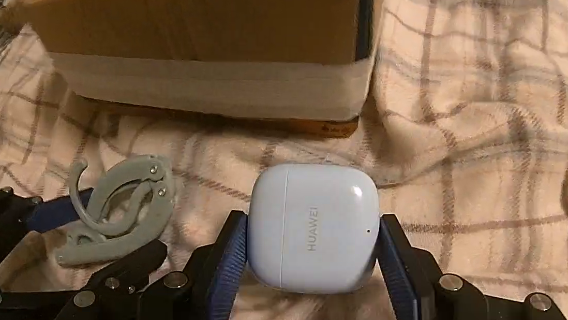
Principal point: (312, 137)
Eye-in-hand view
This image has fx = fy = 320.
<question>Using a camera-centered coordinate system with x right, y forward, z up, where is the clip, in inches?</question>
<answer>(-4.7, 6.7, -1.8)</answer>
